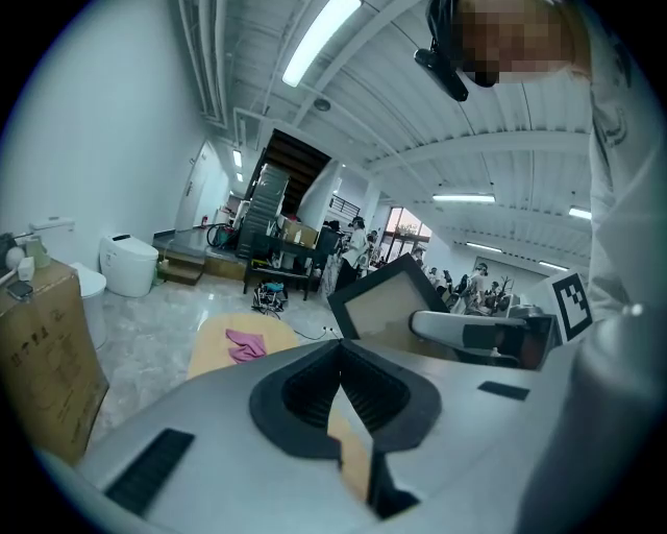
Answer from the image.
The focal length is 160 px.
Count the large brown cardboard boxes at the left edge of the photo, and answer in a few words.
One cardboard box

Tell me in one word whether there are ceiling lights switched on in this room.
Yes

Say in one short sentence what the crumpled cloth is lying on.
The crumpled cloth is lying on a light wooden surface with a rounded edge.

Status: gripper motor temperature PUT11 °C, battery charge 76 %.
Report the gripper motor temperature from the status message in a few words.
PUT11 °C

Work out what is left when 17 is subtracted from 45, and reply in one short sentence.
Subtracting 17 from 45 leaves 28.

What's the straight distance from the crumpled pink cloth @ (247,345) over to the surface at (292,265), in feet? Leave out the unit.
7.9

